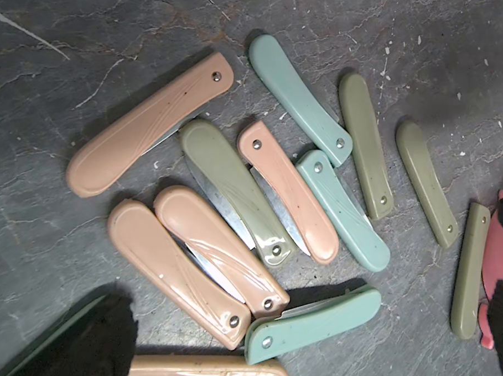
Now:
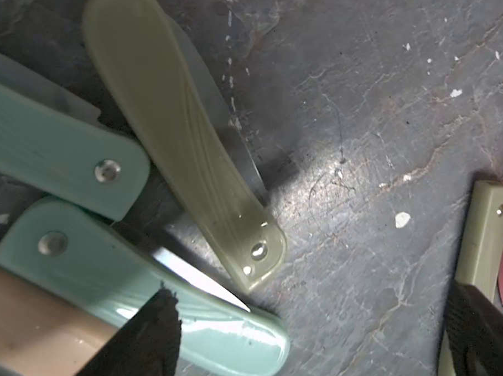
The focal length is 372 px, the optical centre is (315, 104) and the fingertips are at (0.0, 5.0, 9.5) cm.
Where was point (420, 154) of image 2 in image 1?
[447, 179]
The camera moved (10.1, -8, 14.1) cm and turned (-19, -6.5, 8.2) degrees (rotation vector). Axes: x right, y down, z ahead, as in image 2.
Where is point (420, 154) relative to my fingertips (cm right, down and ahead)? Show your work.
Match in image 1: (447, 179)
Lens distortion: small
Corrected for the turn = (447, 179) rotated by (19, 6.5, -8.2) degrees = (497, 32)
Shift in y = 32 - 154 = -122 px
Pixels from centre = 32 - 104 = -72 px
Depth = (focal length * move down - pixels from centre * move ahead) / shift = (372 * (-8) - (-72) * 14.1) / (-122) = (-2976 - (-1015.2)) / (-122) = -1960.8 / (-122) = 16.1 cm
Right of the camera ~ 4.6 cm
Down from the camera ~ 2.0 cm
From the fingertips = (right, down, depth) - fingertips = (4.6, 2.0, 16.1) - (0.0, 5.0, 9.5) = (4.6, -3.0, 6.6) cm
Would the fingertips close on that exact spot? no
